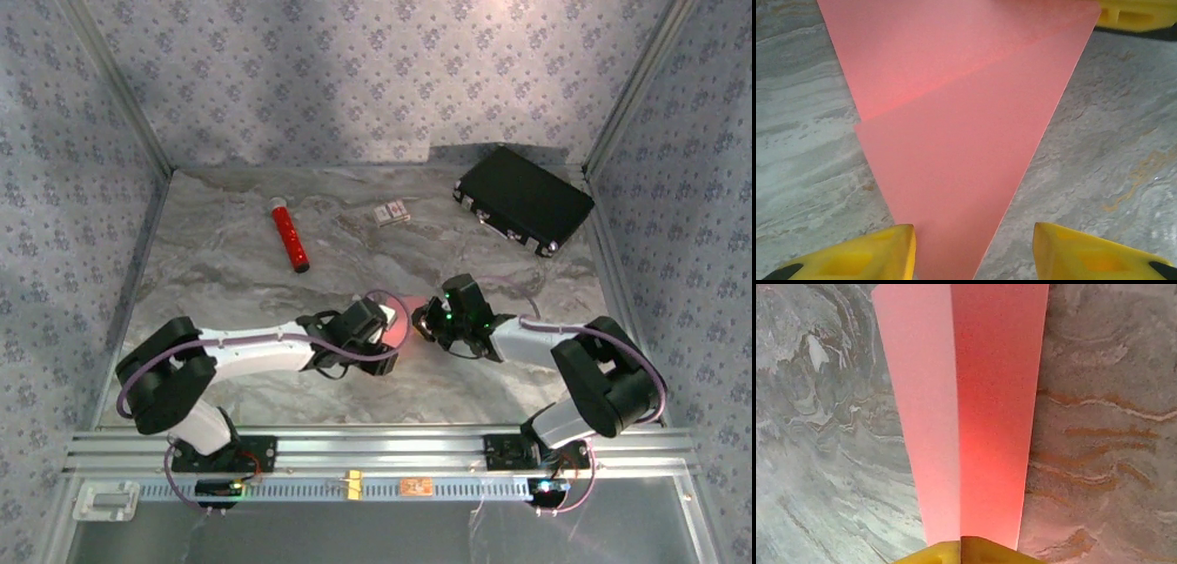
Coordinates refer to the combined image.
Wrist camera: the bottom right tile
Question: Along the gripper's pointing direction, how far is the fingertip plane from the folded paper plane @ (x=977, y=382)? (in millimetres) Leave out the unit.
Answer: 41

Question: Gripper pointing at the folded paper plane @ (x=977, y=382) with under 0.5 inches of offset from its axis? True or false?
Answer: False

